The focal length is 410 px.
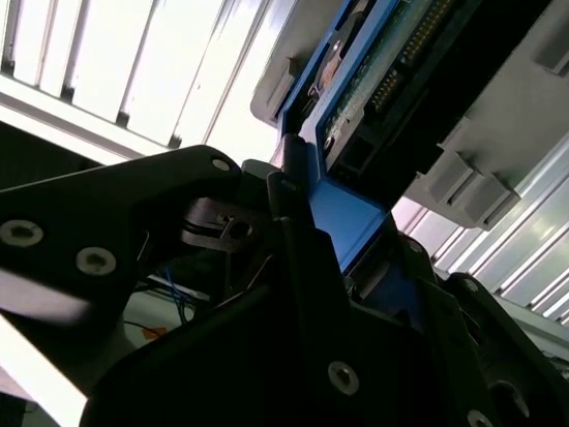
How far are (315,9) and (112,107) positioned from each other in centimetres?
15.6

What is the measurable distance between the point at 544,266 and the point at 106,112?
384 millimetres

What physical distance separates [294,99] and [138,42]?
0.118m

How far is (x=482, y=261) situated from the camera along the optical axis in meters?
0.355

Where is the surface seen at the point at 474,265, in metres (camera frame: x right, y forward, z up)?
(0.169, 0.359, -0.046)

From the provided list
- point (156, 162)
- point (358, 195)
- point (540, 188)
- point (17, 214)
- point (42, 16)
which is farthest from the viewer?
point (540, 188)

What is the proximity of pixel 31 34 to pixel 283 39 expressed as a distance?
16.5cm

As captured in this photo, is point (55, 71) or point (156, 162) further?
point (55, 71)

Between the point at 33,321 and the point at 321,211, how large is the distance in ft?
0.264

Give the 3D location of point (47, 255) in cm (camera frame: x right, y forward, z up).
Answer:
(-3.8, 6.6, -0.7)

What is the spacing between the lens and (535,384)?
0.307ft

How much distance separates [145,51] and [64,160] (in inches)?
44.08

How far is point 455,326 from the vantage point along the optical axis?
0.089 meters

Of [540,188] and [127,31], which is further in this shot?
[540,188]

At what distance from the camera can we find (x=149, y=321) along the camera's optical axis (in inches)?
54.18

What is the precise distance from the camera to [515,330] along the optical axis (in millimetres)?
106

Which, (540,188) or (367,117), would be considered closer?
(367,117)

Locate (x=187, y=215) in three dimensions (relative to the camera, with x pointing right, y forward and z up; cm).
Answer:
(-2.4, 10.4, -0.1)

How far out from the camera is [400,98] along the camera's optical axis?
11.0 cm

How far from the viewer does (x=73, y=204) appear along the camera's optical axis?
0.254 ft

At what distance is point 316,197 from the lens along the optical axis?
12.4 centimetres

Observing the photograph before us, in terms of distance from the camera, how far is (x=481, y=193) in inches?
11.88

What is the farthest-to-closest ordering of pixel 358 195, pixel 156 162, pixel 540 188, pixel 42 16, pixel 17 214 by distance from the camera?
pixel 540 188, pixel 42 16, pixel 358 195, pixel 156 162, pixel 17 214
